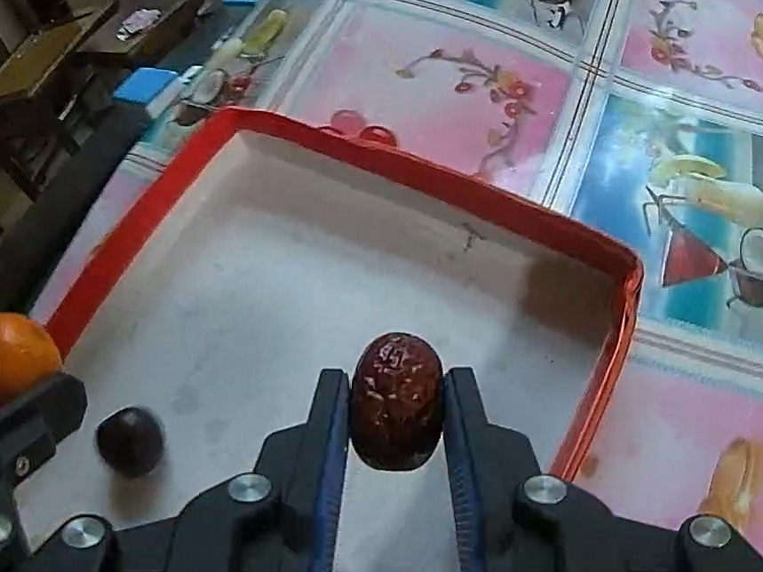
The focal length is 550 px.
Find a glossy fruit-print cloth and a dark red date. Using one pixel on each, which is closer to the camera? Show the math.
Glossy fruit-print cloth: pixel (710, 38), depth ≈ 27.8 cm
Dark red date: pixel (399, 413), depth ≈ 10.9 cm
Compare the depths: 10.9 < 27.8
Closer to the camera: dark red date
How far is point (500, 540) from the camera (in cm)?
7.0
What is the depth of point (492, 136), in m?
0.263
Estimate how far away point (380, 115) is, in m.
0.270
